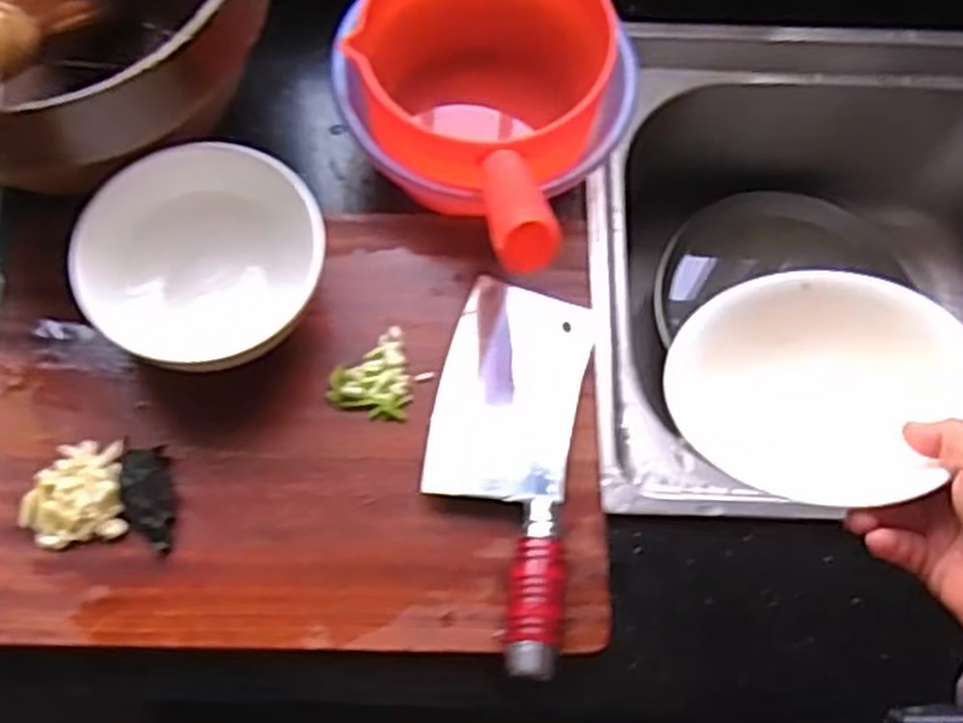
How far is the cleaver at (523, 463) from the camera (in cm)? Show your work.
Opposite edges: (549, 295), (508, 672)
Physical size ~ 23.9 cm
Size in pixels = sqrt((549 - 508)**2 + (672 - 295)**2) = 379 px
Focal length ~ 890 px
Depth = focal length * physical size / size in pixels = 890 * 23.9 / 379 = 56.1 cm
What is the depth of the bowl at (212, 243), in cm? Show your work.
Opposite edges: (67, 252), (326, 252)
Physical size ~ 16.5 cm
Size in pixels = 326 - 67 = 259 px
Depth = focal length * physical size / size in pixels = 890 * 16.5 / 259 = 56.7 cm
